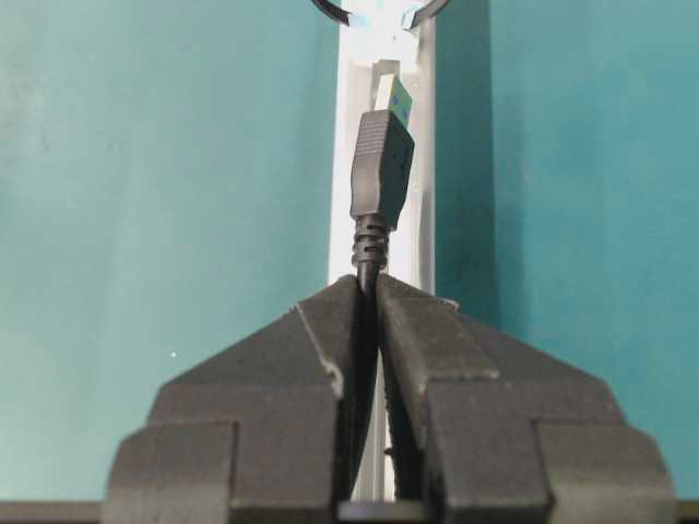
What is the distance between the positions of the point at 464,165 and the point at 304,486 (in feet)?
0.593

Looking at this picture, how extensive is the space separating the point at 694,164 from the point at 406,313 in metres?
0.157

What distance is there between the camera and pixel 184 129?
9.52 inches

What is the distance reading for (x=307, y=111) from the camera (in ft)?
0.789

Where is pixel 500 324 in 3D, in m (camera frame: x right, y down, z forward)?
(0.047, 0.016, 0.214)

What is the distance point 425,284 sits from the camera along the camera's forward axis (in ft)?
0.647

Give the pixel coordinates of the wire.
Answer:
(368,253)

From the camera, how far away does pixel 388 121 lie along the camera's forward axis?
159 millimetres

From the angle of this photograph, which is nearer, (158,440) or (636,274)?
(158,440)

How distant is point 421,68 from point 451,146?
0.033m

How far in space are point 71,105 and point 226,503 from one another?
21.8 centimetres

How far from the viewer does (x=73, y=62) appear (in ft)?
0.832

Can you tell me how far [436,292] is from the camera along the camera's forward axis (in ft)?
0.717

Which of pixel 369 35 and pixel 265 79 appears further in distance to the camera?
pixel 265 79

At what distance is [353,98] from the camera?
0.214m

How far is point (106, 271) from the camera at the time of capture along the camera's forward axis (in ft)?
0.745

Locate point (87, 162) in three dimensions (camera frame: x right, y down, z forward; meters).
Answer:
(-0.087, -0.037, 0.240)
